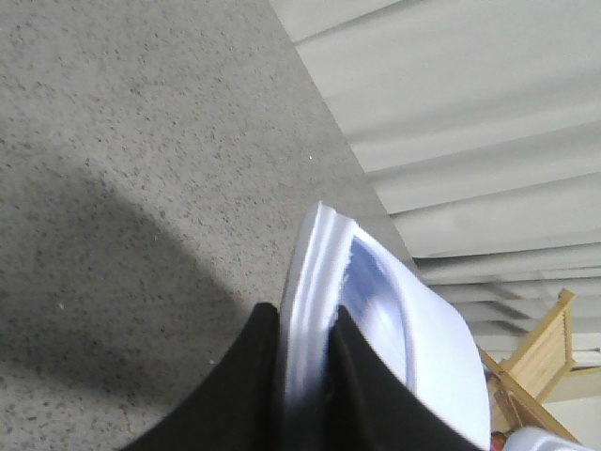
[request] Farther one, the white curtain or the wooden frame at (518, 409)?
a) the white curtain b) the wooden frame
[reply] b)
